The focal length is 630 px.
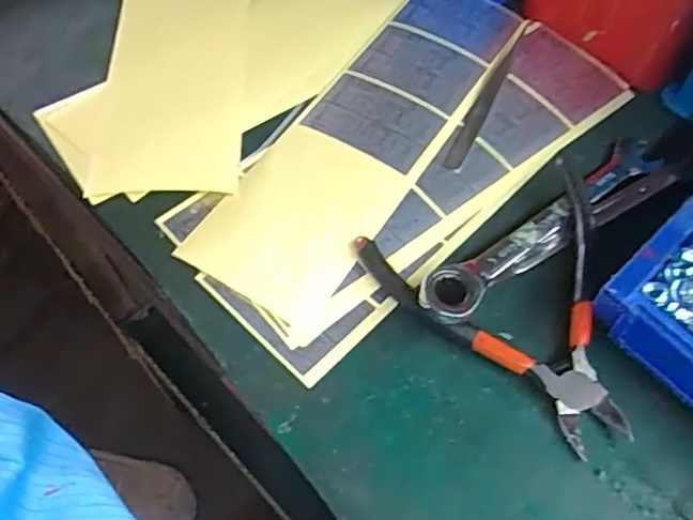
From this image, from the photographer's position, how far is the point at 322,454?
28.4cm

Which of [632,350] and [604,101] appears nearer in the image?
[632,350]

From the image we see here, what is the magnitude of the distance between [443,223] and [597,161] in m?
0.11

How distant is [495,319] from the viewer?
321 mm

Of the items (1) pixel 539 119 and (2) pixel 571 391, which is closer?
(2) pixel 571 391

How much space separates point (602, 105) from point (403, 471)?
0.26m

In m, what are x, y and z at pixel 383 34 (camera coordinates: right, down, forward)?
(0.025, -0.150, 0.421)

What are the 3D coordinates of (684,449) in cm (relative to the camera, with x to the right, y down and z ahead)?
(15.6, 8.7, 29.0)

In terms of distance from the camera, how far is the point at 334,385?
0.30m

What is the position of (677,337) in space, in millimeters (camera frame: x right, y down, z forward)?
(148, 35, 282)

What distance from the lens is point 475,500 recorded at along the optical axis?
0.28 m

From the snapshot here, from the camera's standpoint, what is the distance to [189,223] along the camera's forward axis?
349 millimetres

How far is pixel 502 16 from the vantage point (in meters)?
0.43

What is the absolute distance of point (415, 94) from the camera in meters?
0.39

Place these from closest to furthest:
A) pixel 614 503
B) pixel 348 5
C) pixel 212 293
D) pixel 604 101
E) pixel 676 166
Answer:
1. pixel 614 503
2. pixel 212 293
3. pixel 676 166
4. pixel 604 101
5. pixel 348 5

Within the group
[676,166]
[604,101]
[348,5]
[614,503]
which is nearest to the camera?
[614,503]

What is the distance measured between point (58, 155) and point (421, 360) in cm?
23.8

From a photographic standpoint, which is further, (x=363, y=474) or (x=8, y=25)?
(x=8, y=25)

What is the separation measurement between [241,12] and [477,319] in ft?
0.91

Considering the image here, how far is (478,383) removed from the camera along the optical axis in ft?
1.00

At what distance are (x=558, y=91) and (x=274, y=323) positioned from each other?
0.24 meters

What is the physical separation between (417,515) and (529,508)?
50 millimetres

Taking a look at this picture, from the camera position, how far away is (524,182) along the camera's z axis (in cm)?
37.0
